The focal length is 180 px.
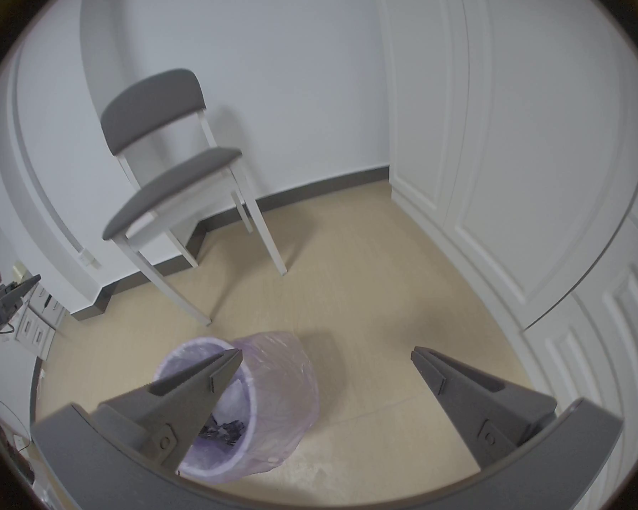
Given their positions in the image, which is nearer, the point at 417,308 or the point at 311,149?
the point at 417,308

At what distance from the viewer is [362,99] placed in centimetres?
70.7

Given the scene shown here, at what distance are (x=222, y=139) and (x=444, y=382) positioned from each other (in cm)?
101.8

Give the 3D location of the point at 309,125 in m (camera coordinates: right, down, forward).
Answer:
(-0.049, -0.605, 0.761)

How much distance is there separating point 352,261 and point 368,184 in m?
0.599

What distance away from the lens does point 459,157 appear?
0.375 meters

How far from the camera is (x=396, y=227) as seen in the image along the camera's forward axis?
725mm

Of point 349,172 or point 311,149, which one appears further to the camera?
point 349,172

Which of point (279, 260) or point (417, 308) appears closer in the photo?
point (417, 308)

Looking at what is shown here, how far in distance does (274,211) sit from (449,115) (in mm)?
887

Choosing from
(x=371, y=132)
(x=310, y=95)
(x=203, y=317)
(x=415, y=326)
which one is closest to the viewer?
(x=415, y=326)

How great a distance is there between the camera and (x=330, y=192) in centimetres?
101.7

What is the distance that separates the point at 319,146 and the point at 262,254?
1.931ft

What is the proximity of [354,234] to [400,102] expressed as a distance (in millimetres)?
537

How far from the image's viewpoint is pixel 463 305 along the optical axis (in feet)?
1.453

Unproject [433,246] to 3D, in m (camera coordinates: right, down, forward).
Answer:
(0.424, -0.032, 0.614)

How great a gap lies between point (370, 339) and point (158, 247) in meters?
0.955

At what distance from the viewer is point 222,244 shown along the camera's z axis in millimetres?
889

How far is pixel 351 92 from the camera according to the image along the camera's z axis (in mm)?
676

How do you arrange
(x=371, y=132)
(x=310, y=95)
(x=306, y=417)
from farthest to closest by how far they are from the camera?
(x=371, y=132) > (x=310, y=95) > (x=306, y=417)

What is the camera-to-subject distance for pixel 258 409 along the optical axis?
0.189m

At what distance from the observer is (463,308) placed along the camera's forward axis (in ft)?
1.429

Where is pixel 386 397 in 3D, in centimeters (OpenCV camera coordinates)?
(15.4, 33.0, 34.2)
